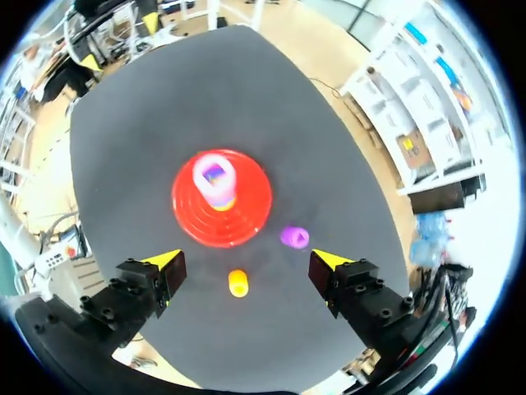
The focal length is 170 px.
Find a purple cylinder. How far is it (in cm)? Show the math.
Pixel: (294, 238)
Endpoints: (294, 227), (294, 248)
Size in pixels = 248 - 227 = 21 px
Actual size ≈ 3.3 cm
Depth = focal length · actual size / size in pixels = 170 · 3.3 / 21 = 26.7 cm
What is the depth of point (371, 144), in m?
1.231
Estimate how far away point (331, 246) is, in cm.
31.5
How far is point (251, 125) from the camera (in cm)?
33.5
